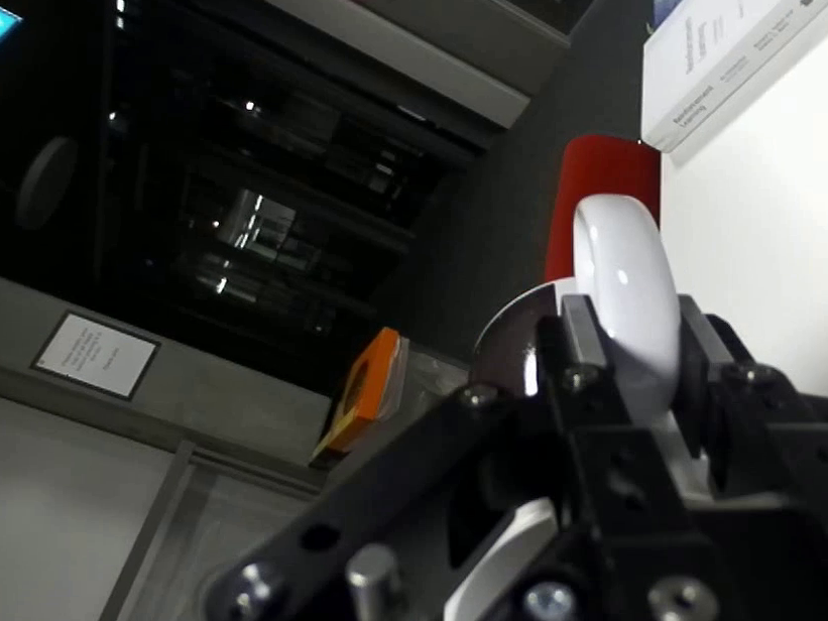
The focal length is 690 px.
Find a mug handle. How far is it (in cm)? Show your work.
Location: (620, 259)
Endpoints: (598, 316), (676, 292)
Apparent size = √((676 - 598)² + (316 - 292)²) = 82 px
True size ≈ 1.9 cm
Depth = focal length × true size / apparent size = 690 × 1.9 / 82 = 16.0 cm
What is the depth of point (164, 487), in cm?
225.1
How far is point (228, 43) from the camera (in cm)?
470.7
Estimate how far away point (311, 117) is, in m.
5.324
